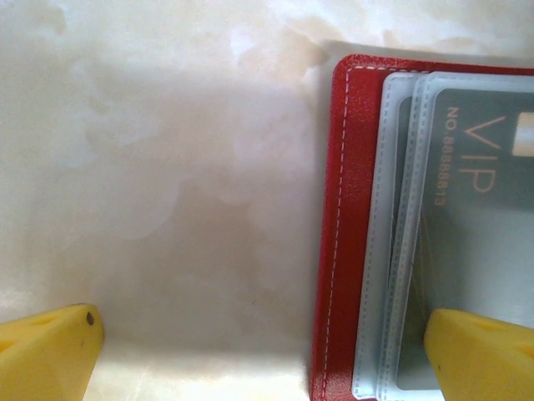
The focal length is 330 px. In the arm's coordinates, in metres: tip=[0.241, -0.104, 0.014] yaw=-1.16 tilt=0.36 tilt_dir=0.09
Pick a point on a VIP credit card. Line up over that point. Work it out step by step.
VIP credit card: pixel (488, 210)
Going straight down, the gripper lands at: (262, 315)
Gap right in the picture: about 0.061 m
Gap up in the picture: about 0.032 m
Picture right, in the arm's axes = (cos(yaw), sin(yaw)) = (cos(-1.16), sin(-1.16)) = (0.399, -0.917)
Picture up, in the arm's axes = (-sin(yaw), cos(yaw)) = (0.917, 0.399)
Move = gap right * picture right + gap up * picture up = 0.061 * (0.399, -0.917) + 0.032 * (0.917, 0.399) = (0.054, -0.043) m
New position = tip + move = (0.241, -0.104) + (0.054, -0.043) = (0.295, -0.147) m
Distance to move = sqrt(0.054^2 + (-0.043)^2) = 0.069 m
Lined up before the move (within 0.02 m)? 0.069 >= 0.02, so no
